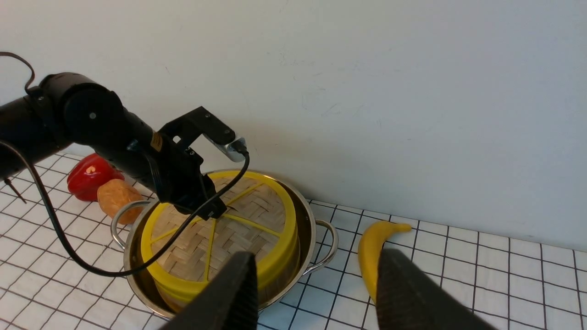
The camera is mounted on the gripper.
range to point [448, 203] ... 67.3 centimeters
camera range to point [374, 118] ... 60.4 centimeters
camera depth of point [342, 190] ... 72.7 centimeters
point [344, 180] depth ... 70.8 centimeters
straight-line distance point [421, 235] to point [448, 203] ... 6.9 centimeters
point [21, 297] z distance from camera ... 67.2 centimeters
